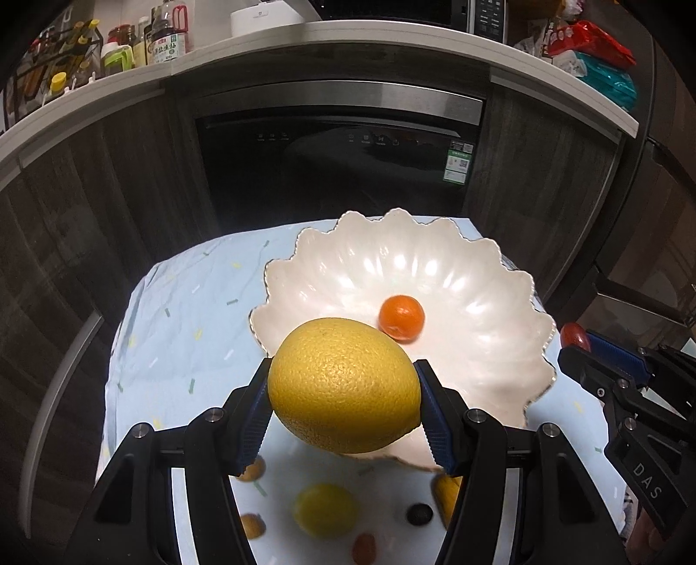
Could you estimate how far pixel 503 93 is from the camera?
0.286 m

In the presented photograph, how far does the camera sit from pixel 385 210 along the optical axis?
53.0cm

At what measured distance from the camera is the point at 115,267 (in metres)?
0.377

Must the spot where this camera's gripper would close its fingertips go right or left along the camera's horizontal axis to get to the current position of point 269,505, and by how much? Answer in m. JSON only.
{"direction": "left", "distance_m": 0.060}

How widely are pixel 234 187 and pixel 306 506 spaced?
622 mm

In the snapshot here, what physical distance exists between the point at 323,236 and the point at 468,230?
0.805 feet

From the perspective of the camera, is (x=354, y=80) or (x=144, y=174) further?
(x=144, y=174)

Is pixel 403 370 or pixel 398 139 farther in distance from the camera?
pixel 398 139

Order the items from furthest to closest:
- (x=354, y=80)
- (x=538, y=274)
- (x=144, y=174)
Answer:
(x=538, y=274) > (x=144, y=174) > (x=354, y=80)

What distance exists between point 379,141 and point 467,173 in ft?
0.570

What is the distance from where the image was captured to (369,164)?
461 millimetres

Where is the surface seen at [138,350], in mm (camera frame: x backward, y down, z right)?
(-238, 63, -239)

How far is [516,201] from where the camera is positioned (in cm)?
42.5

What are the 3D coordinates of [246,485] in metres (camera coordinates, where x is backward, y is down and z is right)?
(-0.168, 0.155, -0.080)

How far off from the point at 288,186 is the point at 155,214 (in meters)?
0.307

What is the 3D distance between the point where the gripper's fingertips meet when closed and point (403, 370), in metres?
0.047

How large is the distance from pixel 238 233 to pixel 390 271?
0.804 feet

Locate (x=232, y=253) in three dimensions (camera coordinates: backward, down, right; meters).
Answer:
(-0.356, -0.061, -0.161)

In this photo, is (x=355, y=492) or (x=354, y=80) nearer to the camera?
(x=355, y=492)

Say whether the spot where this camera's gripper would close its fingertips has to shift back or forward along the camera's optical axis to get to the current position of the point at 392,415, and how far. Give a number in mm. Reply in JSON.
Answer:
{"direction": "back", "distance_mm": 49}

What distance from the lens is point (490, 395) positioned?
8.24 inches

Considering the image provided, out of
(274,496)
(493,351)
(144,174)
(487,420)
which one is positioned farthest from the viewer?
(144,174)

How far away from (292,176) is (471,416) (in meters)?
0.547

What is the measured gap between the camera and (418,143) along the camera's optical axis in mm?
405

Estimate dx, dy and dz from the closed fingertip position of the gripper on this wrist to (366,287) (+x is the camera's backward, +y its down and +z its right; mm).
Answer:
(-175, -45, 25)

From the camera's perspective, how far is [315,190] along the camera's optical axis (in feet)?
1.730

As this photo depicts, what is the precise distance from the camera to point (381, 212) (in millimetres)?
535
